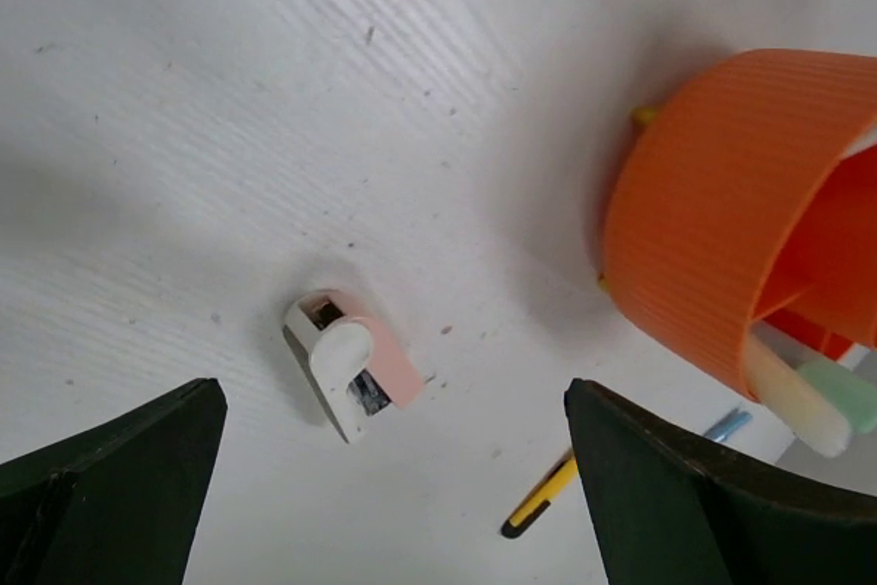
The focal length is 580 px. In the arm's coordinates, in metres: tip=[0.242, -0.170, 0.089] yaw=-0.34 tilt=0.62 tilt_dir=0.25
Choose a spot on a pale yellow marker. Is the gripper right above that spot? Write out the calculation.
Pale yellow marker: at (788, 404)
Spot straight below the gripper: (283, 268)
Error right in the picture ≈ 0.181 m
Error up in the picture ≈ -0.068 m
Picture right, in the arm's axes = (cos(yaw), sin(yaw)) = (cos(-0.34), sin(-0.34)) = (0.943, -0.333)
Picture up, in the arm's axes = (-sin(yaw), cos(yaw)) = (0.333, 0.943)
Move = error right * picture right + error up * picture up = 0.181 * (0.943, -0.333) + (-0.068) * (0.333, 0.943) = (0.148, -0.124) m
New position = tip + move = (0.242, -0.170) + (0.148, -0.124) = (0.390, -0.294) m
Distance to move = sqrt(0.148^2 + (-0.124)^2) = 0.193 m
Lined up (within 0.02 m)? 0.193 >= 0.02, so no
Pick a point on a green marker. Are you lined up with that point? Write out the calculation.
Green marker: at (842, 393)
Spot straight below the gripper: (283, 268)
Error right in the picture ≈ 0.211 m
Error up in the picture ≈ -0.070 m
Picture right, in the arm's axes = (cos(yaw), sin(yaw)) = (cos(-0.34), sin(-0.34)) = (0.943, -0.333)
Picture up, in the arm's axes = (-sin(yaw), cos(yaw)) = (0.333, 0.943)
Move = error right * picture right + error up * picture up = 0.211 * (0.943, -0.333) + (-0.070) * (0.333, 0.943) = (0.176, -0.136) m
New position = tip + move = (0.242, -0.170) + (0.176, -0.136) = (0.418, -0.306) m
Distance to move = sqrt(0.176^2 + (-0.136)^2) = 0.222 m
Lined up (within 0.02 m)? 0.222 >= 0.02, so no
